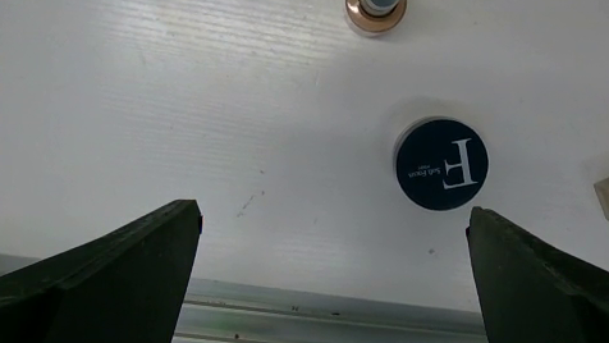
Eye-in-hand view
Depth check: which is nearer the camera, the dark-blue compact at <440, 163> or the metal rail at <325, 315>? dark-blue compact
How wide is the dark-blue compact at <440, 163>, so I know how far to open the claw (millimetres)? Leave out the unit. 64
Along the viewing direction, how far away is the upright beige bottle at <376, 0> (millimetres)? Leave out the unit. 258
